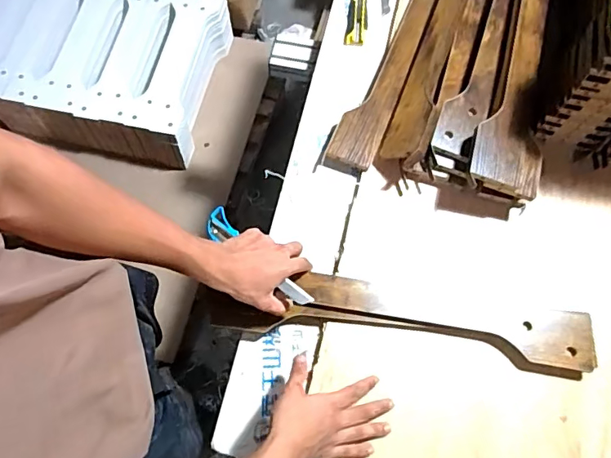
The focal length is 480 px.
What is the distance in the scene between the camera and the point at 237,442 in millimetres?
682

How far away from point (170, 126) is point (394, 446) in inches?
40.04

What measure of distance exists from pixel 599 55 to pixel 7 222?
73.7cm

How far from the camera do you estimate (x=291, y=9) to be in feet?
6.342

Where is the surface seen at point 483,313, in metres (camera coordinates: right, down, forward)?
(0.261, 0.123, 0.735)

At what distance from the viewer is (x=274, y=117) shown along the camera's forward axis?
1.581 metres

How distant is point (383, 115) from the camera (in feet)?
2.760

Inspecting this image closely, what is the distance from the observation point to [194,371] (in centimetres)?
143.7

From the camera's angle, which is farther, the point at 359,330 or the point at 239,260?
the point at 359,330

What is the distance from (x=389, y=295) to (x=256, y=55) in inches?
46.06

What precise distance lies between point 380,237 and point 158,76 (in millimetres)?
945

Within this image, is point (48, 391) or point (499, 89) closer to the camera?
point (48, 391)

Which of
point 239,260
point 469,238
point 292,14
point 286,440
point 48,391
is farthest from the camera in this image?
point 292,14

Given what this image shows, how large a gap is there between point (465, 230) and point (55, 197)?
606 millimetres

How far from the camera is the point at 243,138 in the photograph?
1572 mm

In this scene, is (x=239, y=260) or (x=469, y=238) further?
(x=469, y=238)

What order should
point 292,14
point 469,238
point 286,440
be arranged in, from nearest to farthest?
point 286,440, point 469,238, point 292,14

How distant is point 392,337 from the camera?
0.756 metres

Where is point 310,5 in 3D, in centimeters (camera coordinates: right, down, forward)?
(2.0, -97.7, 209.5)

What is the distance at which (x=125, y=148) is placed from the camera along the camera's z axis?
1432 millimetres

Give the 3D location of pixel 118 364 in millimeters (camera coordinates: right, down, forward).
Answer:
(-189, 137, 479)

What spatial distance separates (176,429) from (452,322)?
0.419 m

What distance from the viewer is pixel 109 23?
1.487 m
